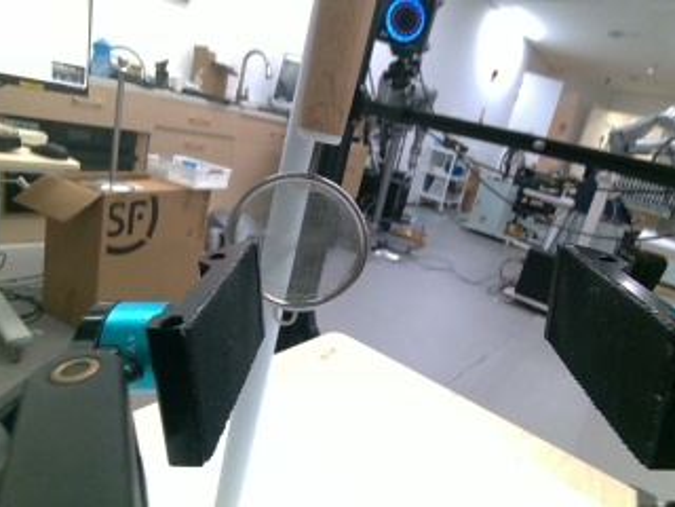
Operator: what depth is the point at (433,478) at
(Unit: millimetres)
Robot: It's 440 millimetres away.
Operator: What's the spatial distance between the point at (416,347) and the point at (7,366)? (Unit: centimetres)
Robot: Around 150.8 centimetres.
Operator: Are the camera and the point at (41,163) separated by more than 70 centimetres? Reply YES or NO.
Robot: YES
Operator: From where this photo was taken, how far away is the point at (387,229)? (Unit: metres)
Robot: Depth: 3.772 metres.
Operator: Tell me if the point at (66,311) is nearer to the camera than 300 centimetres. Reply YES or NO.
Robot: YES
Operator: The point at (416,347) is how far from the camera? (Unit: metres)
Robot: The camera is 2.086 metres from the point at (416,347).
